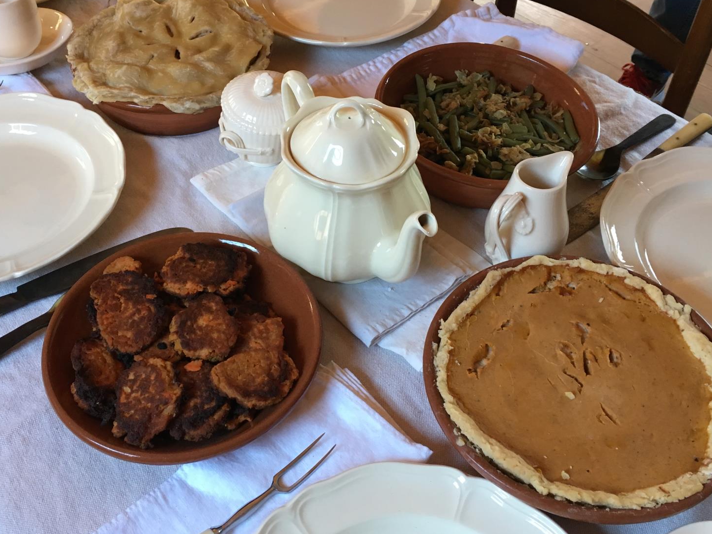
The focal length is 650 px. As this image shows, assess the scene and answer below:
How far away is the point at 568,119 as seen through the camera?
2.98 feet

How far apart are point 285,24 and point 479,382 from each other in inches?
29.3

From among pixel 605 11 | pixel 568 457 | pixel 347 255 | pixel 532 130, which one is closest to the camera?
pixel 568 457

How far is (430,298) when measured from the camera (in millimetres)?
761

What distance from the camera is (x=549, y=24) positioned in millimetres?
2605

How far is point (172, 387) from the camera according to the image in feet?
2.00

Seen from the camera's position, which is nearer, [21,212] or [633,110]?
[21,212]

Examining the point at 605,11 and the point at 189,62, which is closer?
the point at 189,62

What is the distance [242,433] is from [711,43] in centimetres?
111

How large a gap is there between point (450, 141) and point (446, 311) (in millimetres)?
298

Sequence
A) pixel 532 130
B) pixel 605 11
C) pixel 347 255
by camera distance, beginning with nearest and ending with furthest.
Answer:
pixel 347 255 → pixel 532 130 → pixel 605 11

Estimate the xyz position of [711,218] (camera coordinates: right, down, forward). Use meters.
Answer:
(0.44, -0.06, 0.83)

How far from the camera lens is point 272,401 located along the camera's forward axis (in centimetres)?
61

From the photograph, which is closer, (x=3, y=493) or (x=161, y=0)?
(x=3, y=493)

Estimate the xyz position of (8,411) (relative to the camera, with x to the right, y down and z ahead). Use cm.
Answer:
(-35, 15, 65)

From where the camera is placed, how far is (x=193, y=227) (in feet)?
2.73

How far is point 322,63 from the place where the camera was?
3.56 feet

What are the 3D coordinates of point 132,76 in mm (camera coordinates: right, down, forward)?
(-319, -272, 900)

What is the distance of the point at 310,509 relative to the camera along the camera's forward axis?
559mm

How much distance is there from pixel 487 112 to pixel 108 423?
639 millimetres

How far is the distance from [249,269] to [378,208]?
0.16 m

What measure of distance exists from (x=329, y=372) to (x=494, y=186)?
31 centimetres

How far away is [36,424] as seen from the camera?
0.64m
